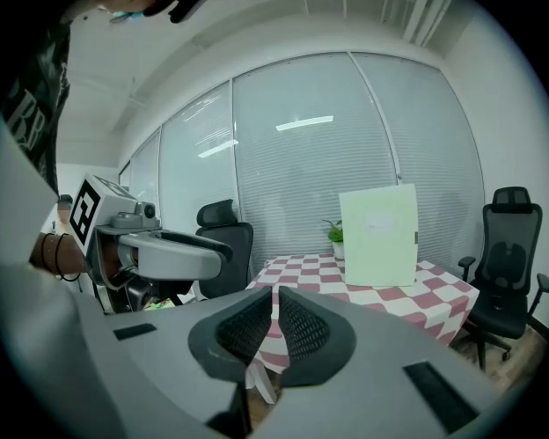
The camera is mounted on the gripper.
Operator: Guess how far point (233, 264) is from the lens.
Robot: About 827 mm.
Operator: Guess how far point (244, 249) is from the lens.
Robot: About 820 mm.
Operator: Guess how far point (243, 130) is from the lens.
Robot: About 918 mm.
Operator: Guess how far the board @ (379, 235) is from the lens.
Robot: About 352 mm.
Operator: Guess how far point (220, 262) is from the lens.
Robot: About 103 mm.
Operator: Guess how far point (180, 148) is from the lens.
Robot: About 1122 mm.
